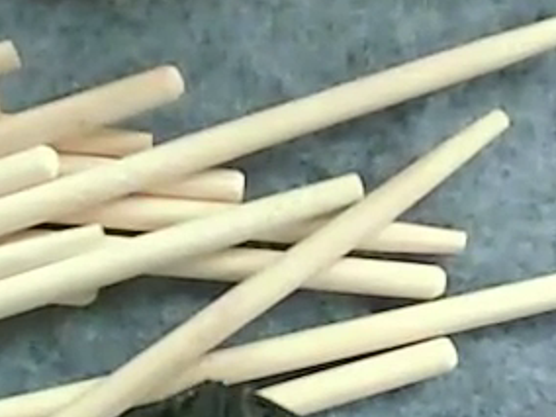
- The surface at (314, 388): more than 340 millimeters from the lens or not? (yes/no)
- No
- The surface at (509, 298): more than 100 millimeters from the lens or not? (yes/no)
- Yes
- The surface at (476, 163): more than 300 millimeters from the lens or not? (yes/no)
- No
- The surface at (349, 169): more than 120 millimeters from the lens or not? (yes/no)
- Yes
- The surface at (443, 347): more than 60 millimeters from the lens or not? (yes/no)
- Yes
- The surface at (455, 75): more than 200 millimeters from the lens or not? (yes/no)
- No
